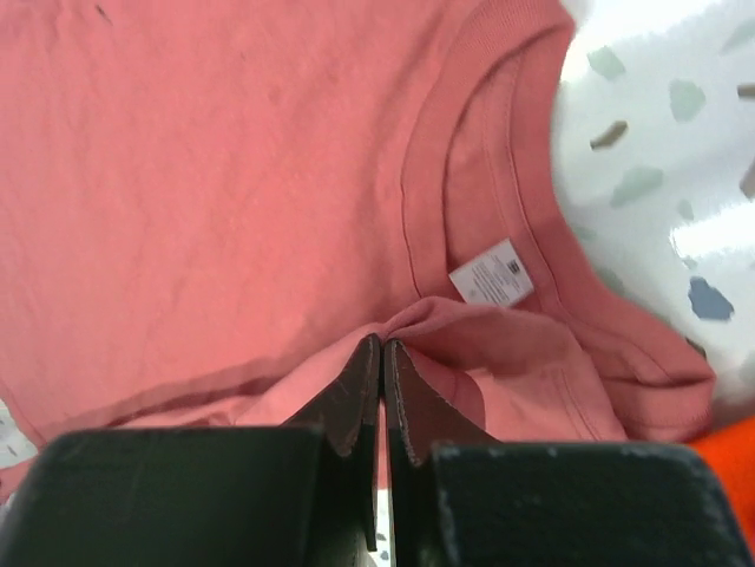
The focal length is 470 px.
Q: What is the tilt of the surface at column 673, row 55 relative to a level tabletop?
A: ~0°
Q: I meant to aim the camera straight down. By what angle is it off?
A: ~34°
